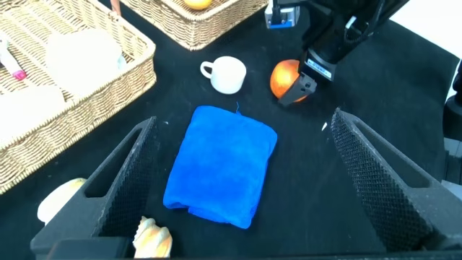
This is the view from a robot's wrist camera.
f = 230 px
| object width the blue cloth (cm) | 12 |
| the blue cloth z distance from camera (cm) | 29 |
